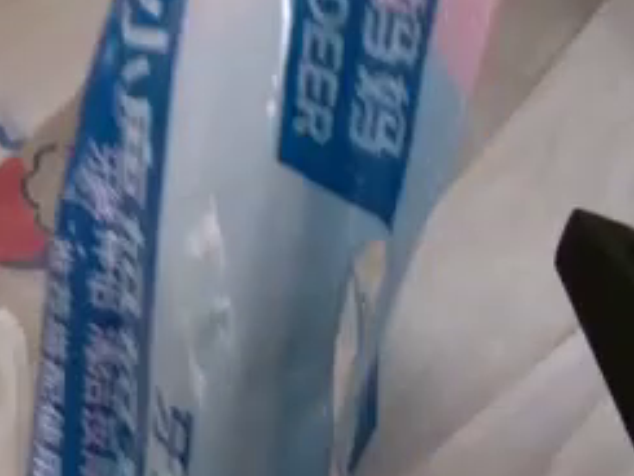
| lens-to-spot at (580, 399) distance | 18.6 cm |
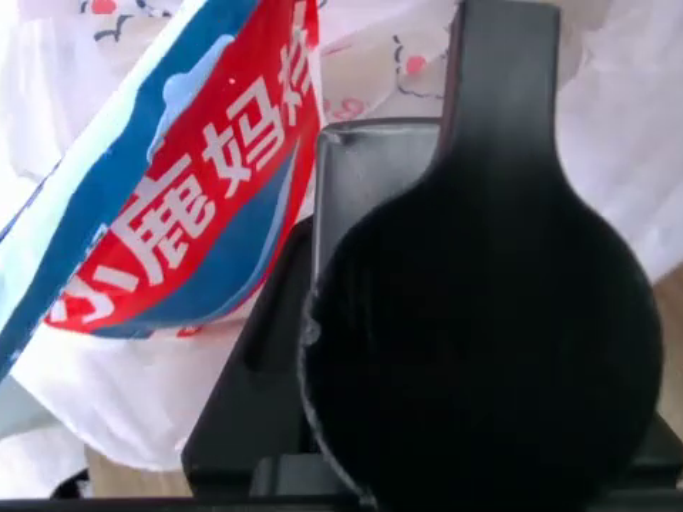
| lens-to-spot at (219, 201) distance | 15.3 cm |
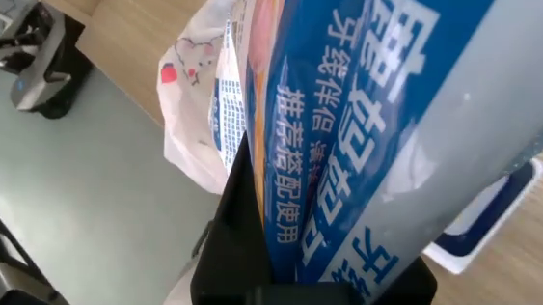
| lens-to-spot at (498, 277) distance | 27.4 cm |
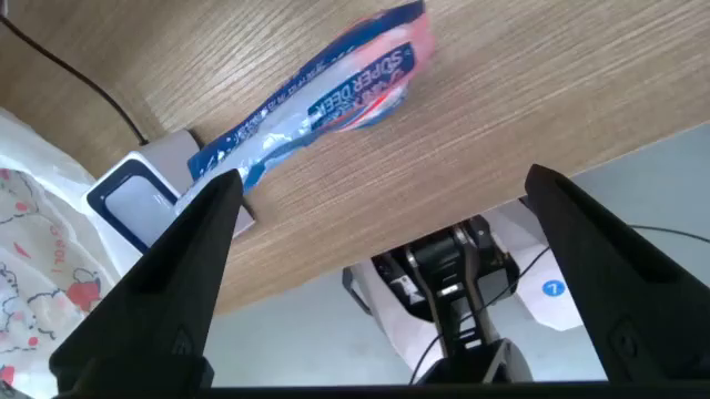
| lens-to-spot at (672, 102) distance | 23.3 cm |
